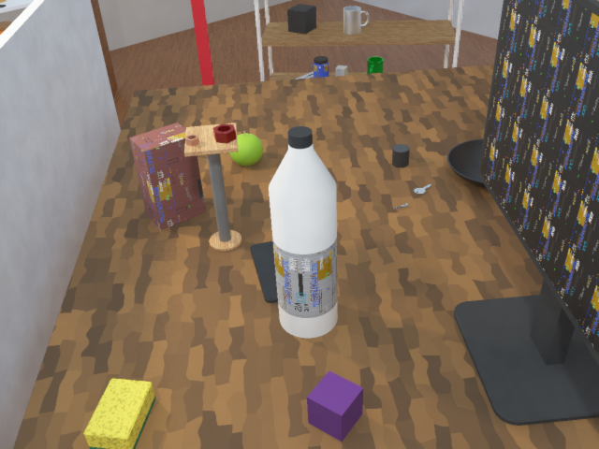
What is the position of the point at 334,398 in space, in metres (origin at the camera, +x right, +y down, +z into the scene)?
(0.042, 0.211, 0.748)

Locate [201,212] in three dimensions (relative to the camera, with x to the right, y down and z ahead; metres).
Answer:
(-0.186, -0.022, 1.174)

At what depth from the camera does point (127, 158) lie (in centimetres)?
136.8

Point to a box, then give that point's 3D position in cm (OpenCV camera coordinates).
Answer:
(168, 176), at (-23.2, -8.5, 109.3)

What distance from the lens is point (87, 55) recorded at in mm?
1480

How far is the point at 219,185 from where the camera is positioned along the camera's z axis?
1.021m

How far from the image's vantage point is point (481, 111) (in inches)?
58.44

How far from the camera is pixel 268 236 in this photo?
3.639 feet

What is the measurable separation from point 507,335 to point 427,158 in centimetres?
52.9

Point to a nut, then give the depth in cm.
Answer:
[225,133], 95.0 cm

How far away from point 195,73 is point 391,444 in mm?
3136

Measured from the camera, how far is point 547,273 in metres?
0.775

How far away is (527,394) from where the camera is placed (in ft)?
2.592

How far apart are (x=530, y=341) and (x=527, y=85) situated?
350mm

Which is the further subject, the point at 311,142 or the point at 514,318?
the point at 514,318

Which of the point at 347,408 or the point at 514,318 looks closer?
the point at 347,408

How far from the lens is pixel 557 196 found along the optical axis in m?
0.732

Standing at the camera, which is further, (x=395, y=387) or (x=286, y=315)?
(x=286, y=315)

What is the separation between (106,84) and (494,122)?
3.613 ft
